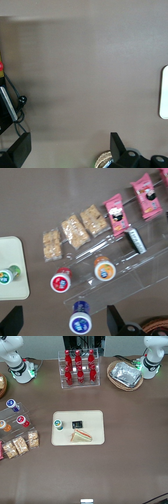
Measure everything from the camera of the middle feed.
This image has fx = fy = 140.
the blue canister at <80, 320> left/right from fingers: right 2.2 cm
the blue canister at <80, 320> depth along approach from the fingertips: 18.8 cm
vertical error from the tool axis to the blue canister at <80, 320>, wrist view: down 12.8 cm
